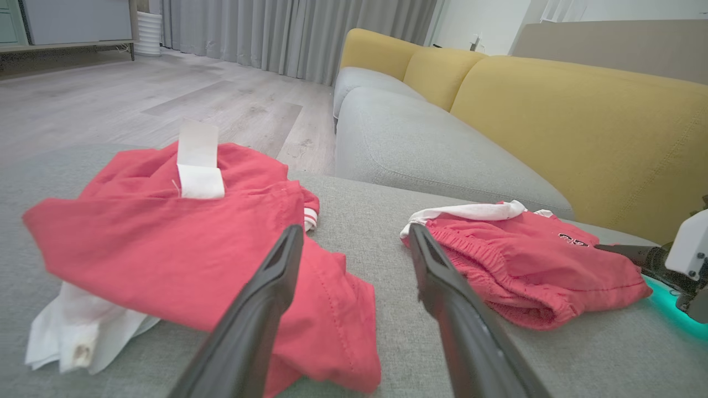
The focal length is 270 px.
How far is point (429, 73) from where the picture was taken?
189.9cm

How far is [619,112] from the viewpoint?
0.642 meters

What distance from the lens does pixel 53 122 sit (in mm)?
1028

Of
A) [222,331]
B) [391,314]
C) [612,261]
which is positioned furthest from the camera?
[612,261]

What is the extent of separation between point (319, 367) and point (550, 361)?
0.173 m

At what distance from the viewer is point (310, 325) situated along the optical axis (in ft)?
0.411

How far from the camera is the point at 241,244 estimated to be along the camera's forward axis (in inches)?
6.08

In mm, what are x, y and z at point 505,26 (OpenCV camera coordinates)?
(947, -1166, 1649)

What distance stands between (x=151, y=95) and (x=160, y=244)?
6.245ft

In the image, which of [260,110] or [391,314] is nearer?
[391,314]

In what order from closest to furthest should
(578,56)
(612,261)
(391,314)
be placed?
(391,314) < (612,261) < (578,56)

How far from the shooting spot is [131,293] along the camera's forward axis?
0.120 meters

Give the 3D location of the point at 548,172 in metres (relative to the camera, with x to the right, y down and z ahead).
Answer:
(0.591, -0.121, 0.809)

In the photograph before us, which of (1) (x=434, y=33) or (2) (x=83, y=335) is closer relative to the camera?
(2) (x=83, y=335)

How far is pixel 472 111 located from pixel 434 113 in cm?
35.0

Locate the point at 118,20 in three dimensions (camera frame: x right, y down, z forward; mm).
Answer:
(-1723, -1403, 1854)

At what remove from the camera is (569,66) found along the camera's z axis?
871 mm

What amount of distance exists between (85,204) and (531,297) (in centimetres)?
27.0

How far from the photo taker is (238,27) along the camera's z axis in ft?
9.528

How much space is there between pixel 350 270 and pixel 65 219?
0.553 feet

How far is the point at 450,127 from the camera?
0.910 m

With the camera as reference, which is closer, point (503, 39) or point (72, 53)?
point (503, 39)

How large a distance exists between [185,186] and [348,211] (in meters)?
0.158
